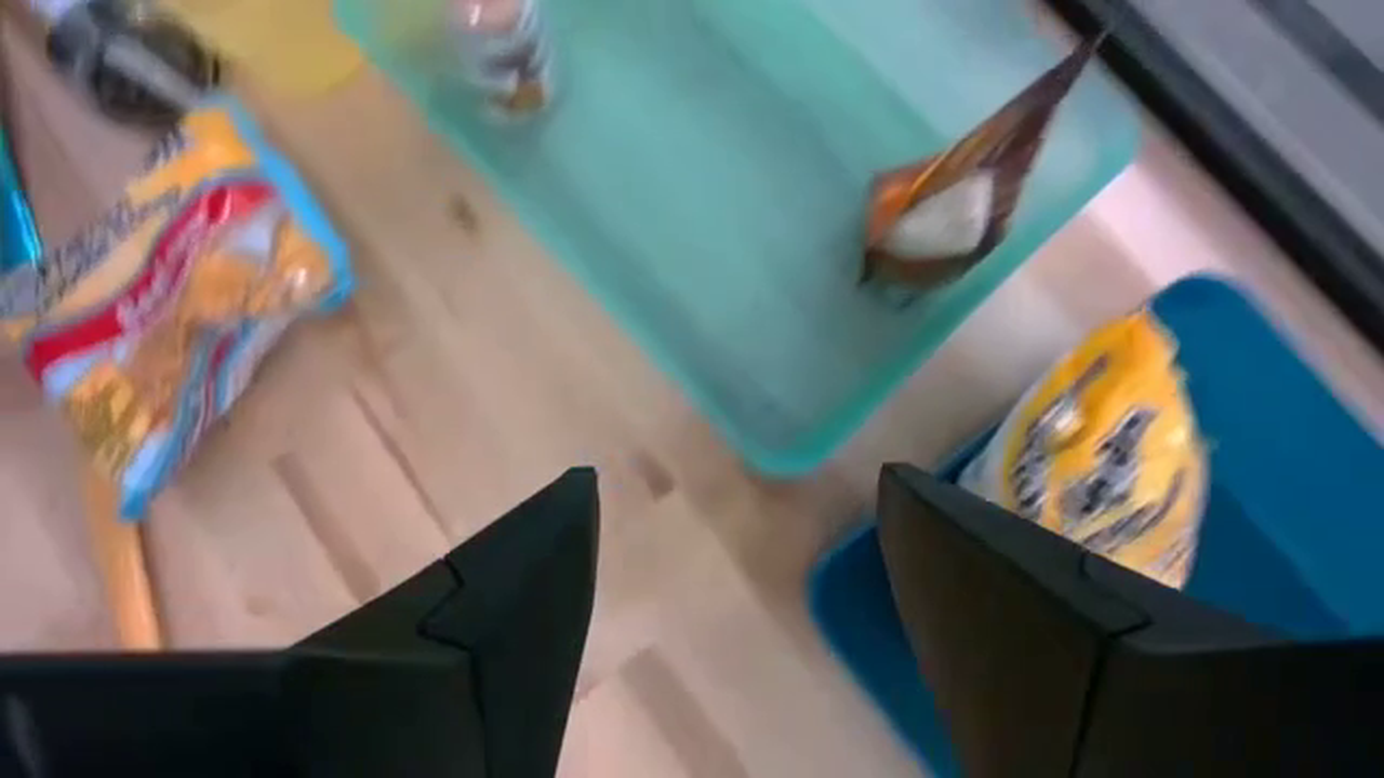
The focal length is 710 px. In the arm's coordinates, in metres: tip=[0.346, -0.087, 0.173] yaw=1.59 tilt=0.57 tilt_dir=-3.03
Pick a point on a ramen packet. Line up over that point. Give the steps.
Ramen packet: at (152, 312)
Going straight down, the gripper lands at: (740, 521)
Offset right in the image ~ -0.215 m
Offset up in the image ~ 0.074 m
Image right, in the arm's axes = (cos(yaw), sin(yaw)) = (cos(1.59), sin(1.59)) = (-0.019, 1.000)
Image up, in the arm's axes = (-sin(yaw), cos(yaw)) = (-1.000, -0.019)
Move = offset right * image right + offset up * image up = -0.215 * (-0.019, 1.000) + 0.074 * (-1.000, -0.019) = (-0.070, -0.216) m
New position = tip + move = (0.346, -0.087) + (-0.070, -0.216) = (0.276, -0.303) m
Distance to move = sqrt((-0.070)**2 + (-0.216)**2) = 0.227 m
Lined up to begin with (within 0.02 m)? 0.227 >= 0.02, so no
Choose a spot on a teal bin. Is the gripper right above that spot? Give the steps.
Teal bin: at (714, 139)
Going straight down, the gripper lands at: (740, 521)
Offset right in the image ~ -0.009 m
Offset up in the image ~ 0.170 m
Image right, in the arm's axes = (cos(yaw), sin(yaw)) = (cos(1.59), sin(1.59)) = (-0.019, 1.000)
Image up, in the arm's axes = (-sin(yaw), cos(yaw)) = (-1.000, -0.019)
Move = offset right * image right + offset up * image up = -0.009 * (-0.019, 1.000) + 0.170 * (-1.000, -0.019) = (-0.170, -0.012) m
New position = tip + move = (0.346, -0.087) + (-0.170, -0.012) = (0.176, -0.099) m
Distance to move = sqrt((-0.170)**2 + (-0.012)**2) = 0.170 m
Lined up (within 0.02 m)? 0.170 >= 0.02, so no
